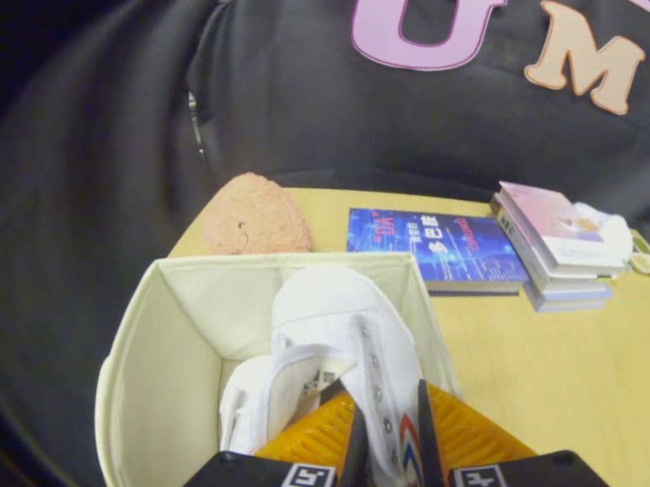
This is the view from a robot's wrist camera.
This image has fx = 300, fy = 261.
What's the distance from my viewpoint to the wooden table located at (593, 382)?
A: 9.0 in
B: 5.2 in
A
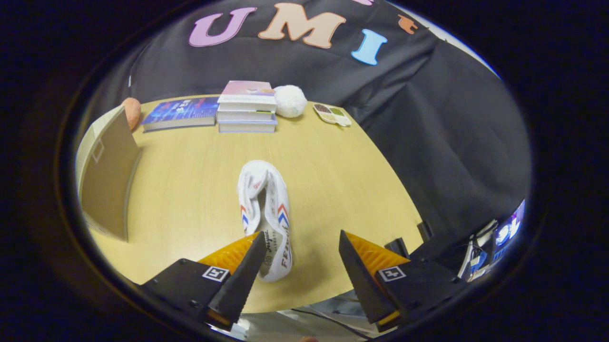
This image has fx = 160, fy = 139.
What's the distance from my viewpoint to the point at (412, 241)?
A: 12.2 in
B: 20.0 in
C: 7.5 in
A
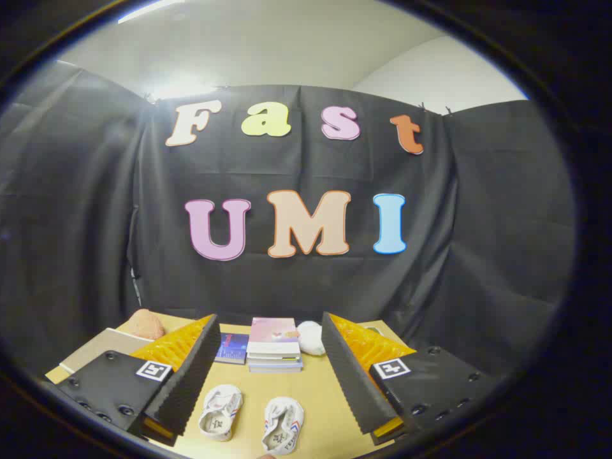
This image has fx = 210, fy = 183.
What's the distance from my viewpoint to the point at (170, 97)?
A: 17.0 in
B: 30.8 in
B
